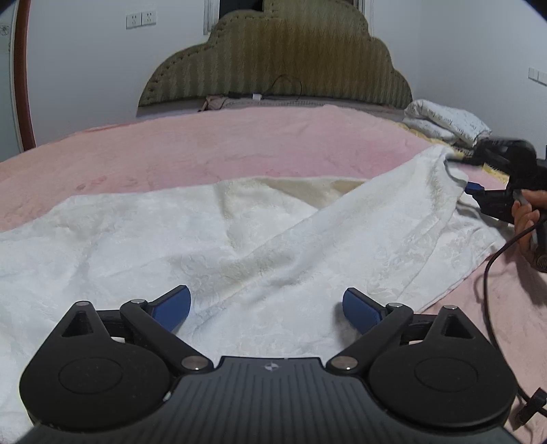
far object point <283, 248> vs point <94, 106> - point <94, 106>
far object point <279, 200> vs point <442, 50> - point <442, 50>
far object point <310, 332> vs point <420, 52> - point <420, 52>
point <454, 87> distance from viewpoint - 141.6 centimeters
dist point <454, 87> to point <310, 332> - 229.8 centimeters
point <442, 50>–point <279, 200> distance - 231.7 centimeters
